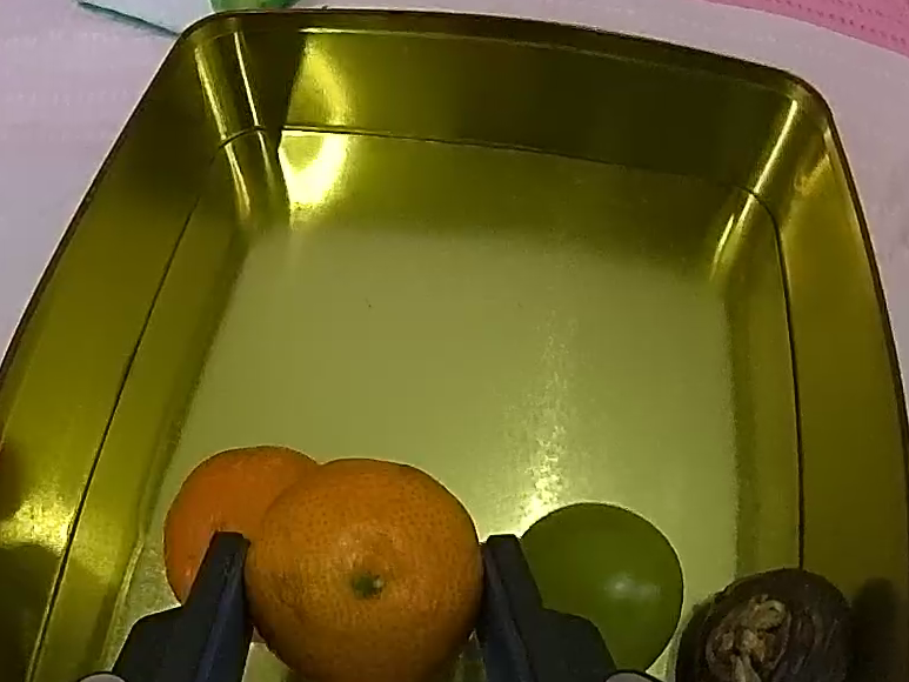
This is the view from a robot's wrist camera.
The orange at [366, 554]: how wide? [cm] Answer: It measures about 3.6 cm.
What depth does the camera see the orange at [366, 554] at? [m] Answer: It's roughly 0.100 m from the lens.
